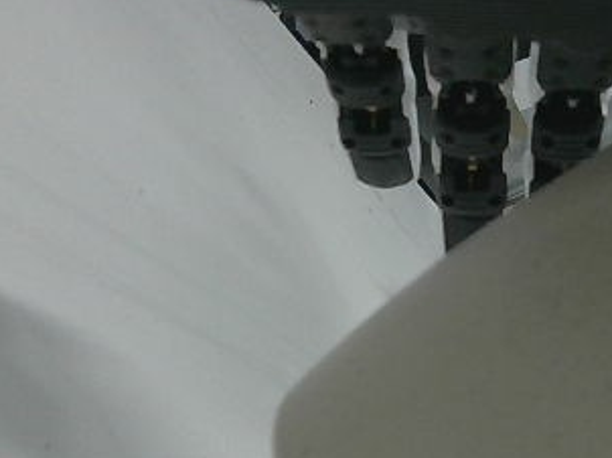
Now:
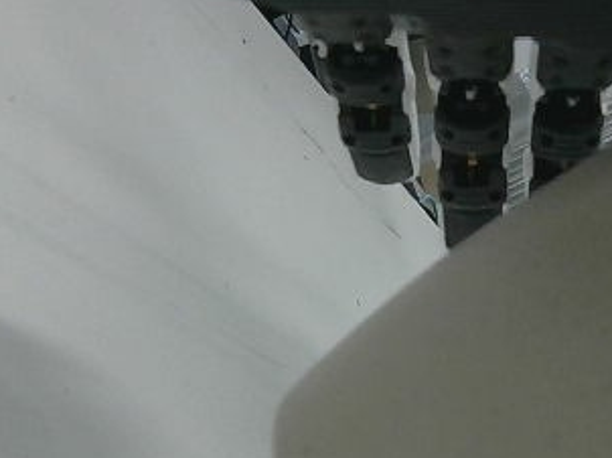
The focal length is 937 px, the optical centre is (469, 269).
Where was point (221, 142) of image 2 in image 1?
[304, 198]
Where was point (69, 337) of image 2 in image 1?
[204, 400]
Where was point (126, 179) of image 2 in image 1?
[233, 244]
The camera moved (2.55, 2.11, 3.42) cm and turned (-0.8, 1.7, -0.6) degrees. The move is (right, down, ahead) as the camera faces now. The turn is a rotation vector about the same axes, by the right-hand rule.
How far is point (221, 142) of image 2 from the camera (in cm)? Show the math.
Match in image 1: (304, 198)
Lens distortion: small
With the camera's turn undone = (304, 198) rotated by (0.8, -1.7, 0.6) degrees = (276, 183)
Parallax in x = 276 - 221 = 55 px
Pixels from centre = 276 - 469 = -193 px
Depth = (focal length * move right - pixels from centre * move ahead) / parallax = (937 * 2.55 - (-193) * 3.42) / 55 = (2389.35 - (-660.06)) / 55 = 3049.41 / 55 = 55.4 cm
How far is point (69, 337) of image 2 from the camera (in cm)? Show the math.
Match in image 1: (204, 400)
Lens distortion: small
With the camera's turn undone = (204, 400) rotated by (0.8, -1.7, 0.6) degrees = (173, 385)
Parallax in x = 173 - 69 = 104 px
Pixels from centre = 173 - 469 = -296 px
Depth = (focal length * move right - pixels from centre * move ahead) / parallax = (937 * 2.55 - (-296) * 3.42) / 104 = (2389.35 - (-1012.32)) / 104 = 3401.67 / 104 = 32.7 cm
